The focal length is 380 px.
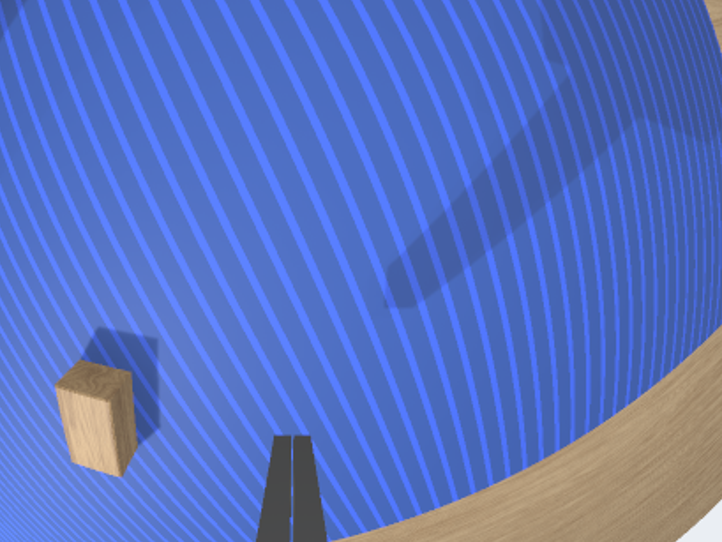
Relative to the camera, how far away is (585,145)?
0.510 feet

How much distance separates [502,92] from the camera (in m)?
0.143

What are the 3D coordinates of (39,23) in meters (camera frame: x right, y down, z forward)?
(-0.134, -0.111, 0.100)

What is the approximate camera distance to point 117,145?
4.91 inches

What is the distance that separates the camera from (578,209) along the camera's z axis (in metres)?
0.164

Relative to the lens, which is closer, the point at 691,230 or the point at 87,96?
the point at 87,96

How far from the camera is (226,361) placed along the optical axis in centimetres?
15.8

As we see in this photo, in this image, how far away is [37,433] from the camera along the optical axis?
15.7 centimetres

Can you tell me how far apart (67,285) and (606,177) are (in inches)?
10.25

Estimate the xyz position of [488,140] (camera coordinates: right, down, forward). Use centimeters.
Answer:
(5.4, -5.2, 14.8)

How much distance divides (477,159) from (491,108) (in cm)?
2.3

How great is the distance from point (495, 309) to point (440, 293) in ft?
0.098

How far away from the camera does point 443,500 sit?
0.680 ft

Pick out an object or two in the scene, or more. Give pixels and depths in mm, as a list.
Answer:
- block (97,415): 130 mm

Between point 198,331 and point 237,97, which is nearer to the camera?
point 237,97

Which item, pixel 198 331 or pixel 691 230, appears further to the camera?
pixel 691 230

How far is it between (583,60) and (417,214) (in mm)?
114

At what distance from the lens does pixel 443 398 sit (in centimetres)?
18.1
